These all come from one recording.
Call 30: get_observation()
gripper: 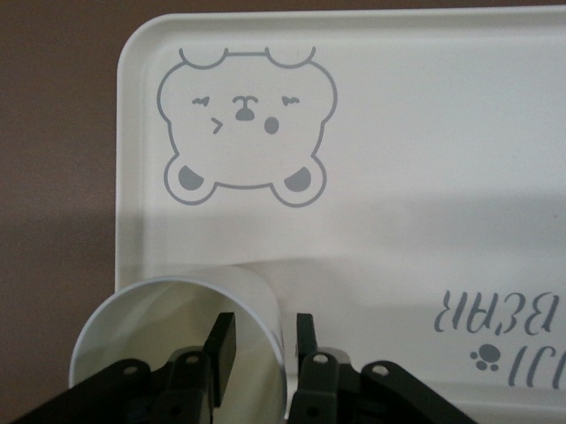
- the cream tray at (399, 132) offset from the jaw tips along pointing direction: 3.5 cm
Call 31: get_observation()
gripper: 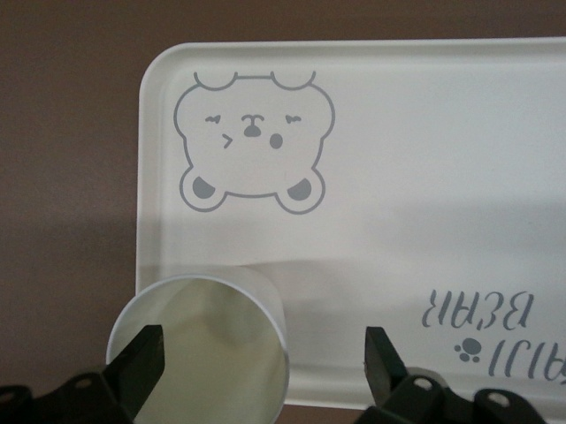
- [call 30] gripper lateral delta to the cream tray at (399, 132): 7.3 cm to the right
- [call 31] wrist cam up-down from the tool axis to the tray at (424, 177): 8.2 cm up
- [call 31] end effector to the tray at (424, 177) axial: 5.3 cm
